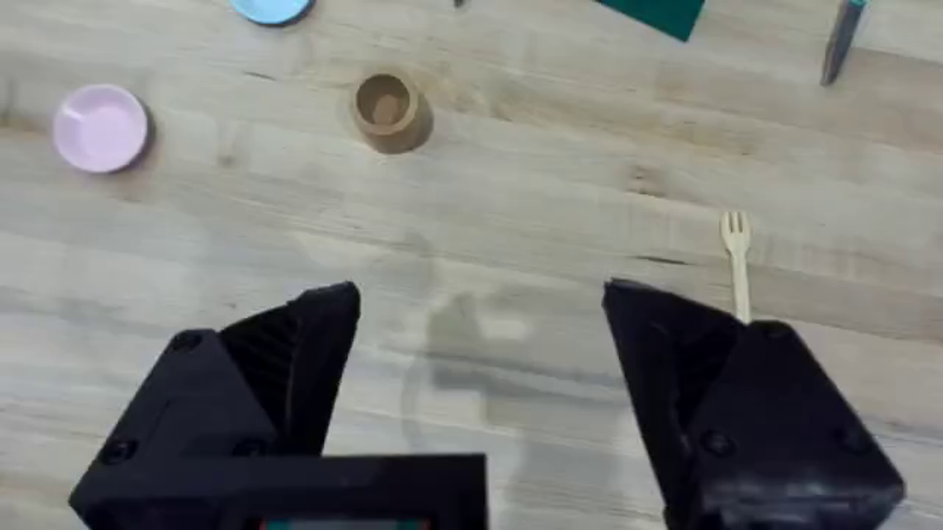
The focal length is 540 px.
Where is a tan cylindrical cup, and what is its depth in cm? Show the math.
Pixel: (391, 109)
Endpoints: (367, 76), (414, 147)
Apparent size = sqrt((414 - 367)**2 + (147 - 76)**2) = 85 px
Actual size ~ 7.1 cm
Depth = focal length * actual size / apparent size = 540 * 7.1 / 85 = 45.1 cm
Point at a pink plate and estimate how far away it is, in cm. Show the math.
Pixel: (99, 127)
Endpoints: (53, 128), (148, 128)
Apparent size = 148 - 53 = 95 px
Actual size ~ 8.0 cm
Depth = focal length * actual size / apparent size = 540 * 8.0 / 95 = 45.5 cm
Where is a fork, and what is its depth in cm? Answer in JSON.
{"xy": [734, 223], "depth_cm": 49.8}
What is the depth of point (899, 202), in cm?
51.0
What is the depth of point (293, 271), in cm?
47.9
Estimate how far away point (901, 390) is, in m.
0.495
